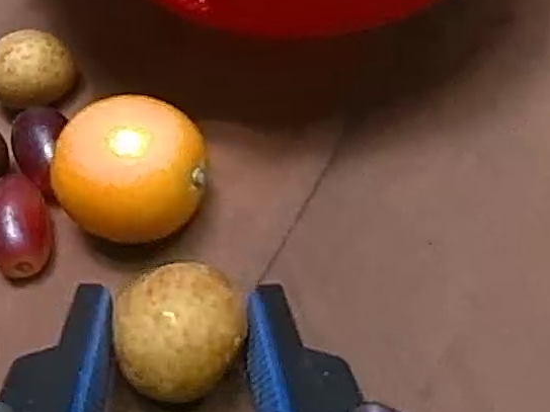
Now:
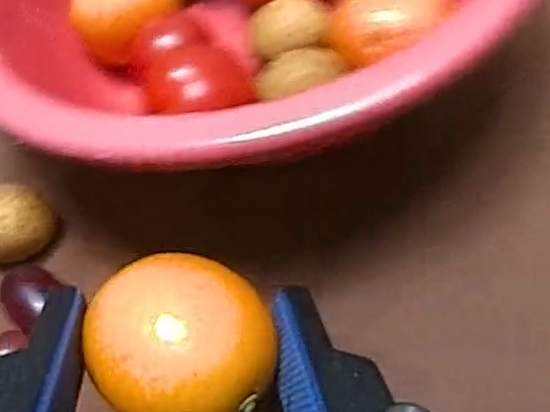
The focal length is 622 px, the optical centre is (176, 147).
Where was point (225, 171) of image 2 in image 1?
[250, 45]
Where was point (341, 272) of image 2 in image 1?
[364, 143]
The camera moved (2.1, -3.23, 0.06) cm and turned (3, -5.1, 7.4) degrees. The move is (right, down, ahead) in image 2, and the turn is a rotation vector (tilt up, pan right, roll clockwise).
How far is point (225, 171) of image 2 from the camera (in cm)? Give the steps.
Same point in image 1: (250, 45)
Lens distortion: small
With the camera's turn undone = (250, 45) rotated by (-3, 5.1, -7.4) degrees = (294, 65)
Parallax in y = 65 - 171 = -106 px
Pixels from centre = 65 - 147 = -82 px
Depth = (focal length * move down - pixels from centre * move ahead) / parallax = (622 * (-3.23) - (-82) * 0.06) / (-106) = (-2009.06 - (-4.92)) / (-106) = -2004.14 / (-106) = 18.9 cm
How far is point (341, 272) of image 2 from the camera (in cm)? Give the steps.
Same point in image 1: (364, 143)
Lens distortion: too large to triangulate
Depth by eye: about 15.4 cm
